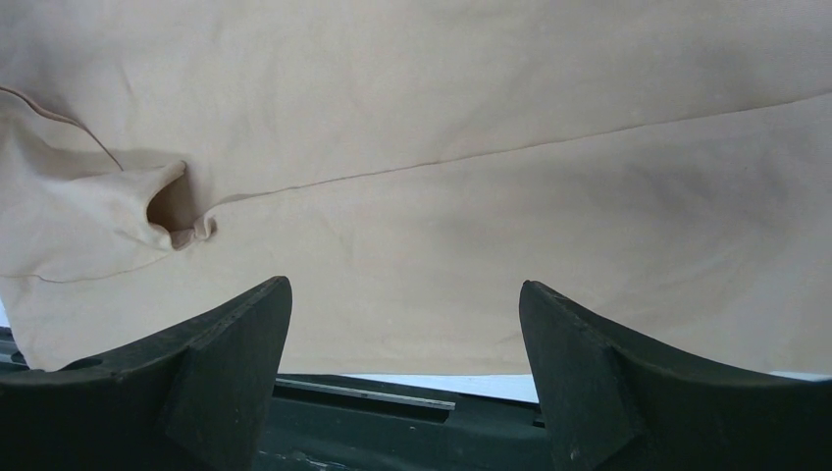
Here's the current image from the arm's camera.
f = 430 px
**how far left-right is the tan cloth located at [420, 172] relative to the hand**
0.7 cm right

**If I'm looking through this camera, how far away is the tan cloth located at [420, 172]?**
22.1 cm

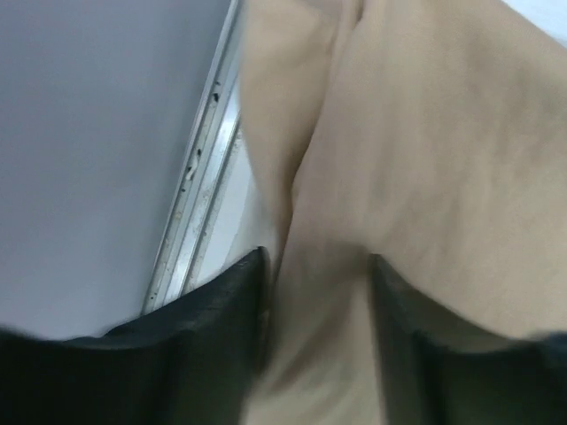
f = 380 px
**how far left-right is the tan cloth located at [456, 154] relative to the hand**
6.7 cm right

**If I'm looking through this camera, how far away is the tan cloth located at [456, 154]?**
18.7 cm

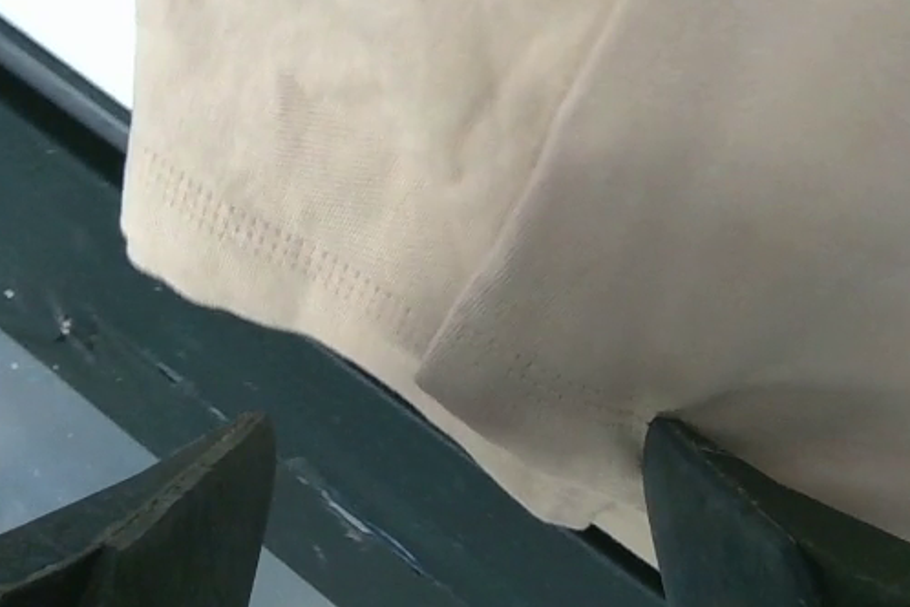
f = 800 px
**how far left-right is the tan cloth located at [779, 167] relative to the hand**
4.4 cm right

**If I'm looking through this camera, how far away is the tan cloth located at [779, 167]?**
10.6 cm

